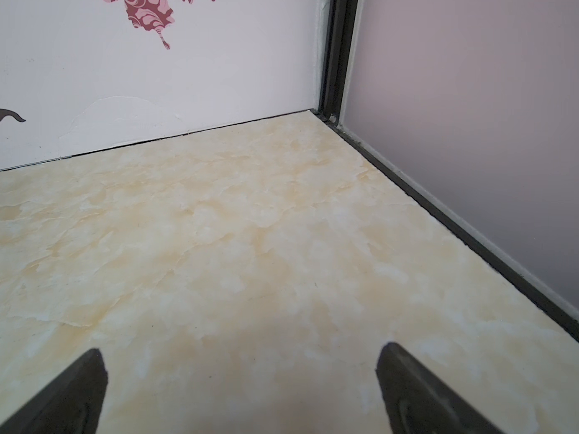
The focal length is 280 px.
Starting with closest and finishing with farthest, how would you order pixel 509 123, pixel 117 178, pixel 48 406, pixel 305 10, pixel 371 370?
pixel 48 406 → pixel 371 370 → pixel 509 123 → pixel 117 178 → pixel 305 10

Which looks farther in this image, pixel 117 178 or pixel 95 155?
pixel 95 155

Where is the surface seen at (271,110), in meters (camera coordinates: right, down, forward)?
(-0.036, -0.180, 0.497)

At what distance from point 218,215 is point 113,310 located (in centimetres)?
12.4

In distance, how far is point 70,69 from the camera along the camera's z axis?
1.123 ft

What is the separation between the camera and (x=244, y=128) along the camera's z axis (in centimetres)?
43.1

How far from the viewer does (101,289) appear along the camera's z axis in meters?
0.22

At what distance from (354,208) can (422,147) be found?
0.484 feet

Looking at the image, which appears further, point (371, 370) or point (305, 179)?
point (305, 179)

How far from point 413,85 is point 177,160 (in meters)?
0.31

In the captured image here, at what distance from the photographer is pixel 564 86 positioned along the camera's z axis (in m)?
0.25

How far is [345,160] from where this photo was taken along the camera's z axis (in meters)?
0.37

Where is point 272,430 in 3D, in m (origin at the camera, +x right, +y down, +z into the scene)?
(-0.011, 0.112, 0.166)

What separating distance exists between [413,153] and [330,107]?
0.596ft

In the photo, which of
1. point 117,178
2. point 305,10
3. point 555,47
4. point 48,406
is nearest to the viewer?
point 48,406

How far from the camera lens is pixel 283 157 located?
1.213 feet

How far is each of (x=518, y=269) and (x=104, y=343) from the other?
1.230 ft

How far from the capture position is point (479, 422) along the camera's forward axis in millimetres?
71

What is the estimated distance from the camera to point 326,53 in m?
0.48

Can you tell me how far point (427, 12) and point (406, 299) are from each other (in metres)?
0.30

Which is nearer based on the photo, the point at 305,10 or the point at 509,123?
the point at 509,123

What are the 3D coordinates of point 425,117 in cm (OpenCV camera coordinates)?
(16.1, -11.5, 37.0)

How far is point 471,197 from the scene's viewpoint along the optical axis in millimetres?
343
